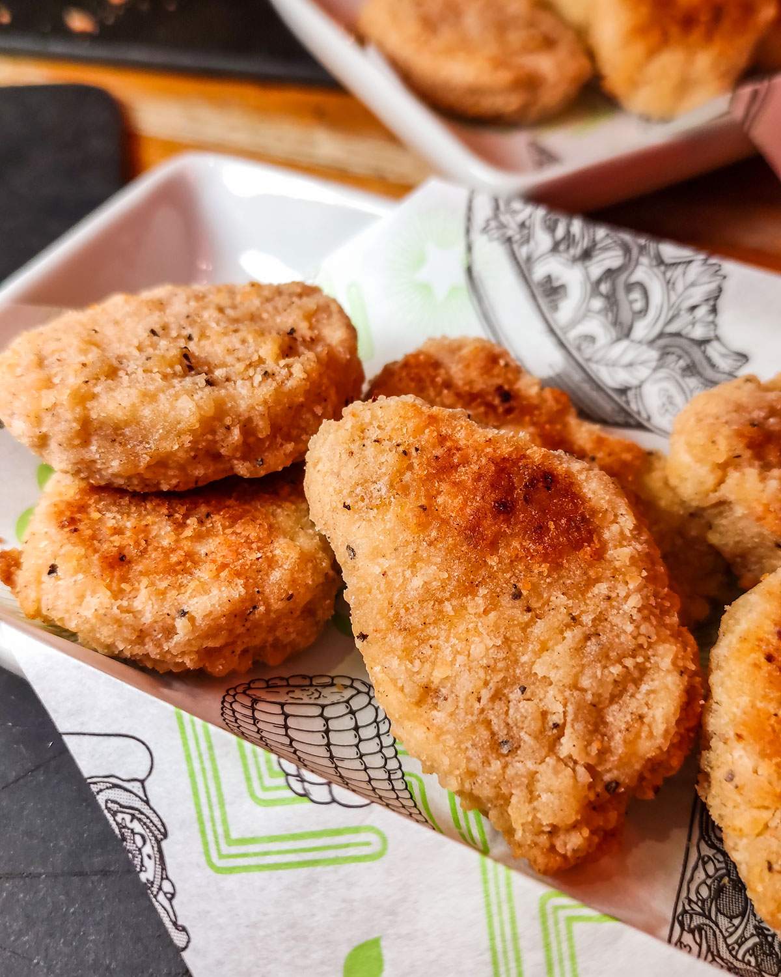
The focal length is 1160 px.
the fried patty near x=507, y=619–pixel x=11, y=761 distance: 0.07 m
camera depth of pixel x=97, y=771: 0.13 m
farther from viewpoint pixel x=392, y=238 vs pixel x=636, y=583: pixel x=392, y=238
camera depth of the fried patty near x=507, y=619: 0.13 m
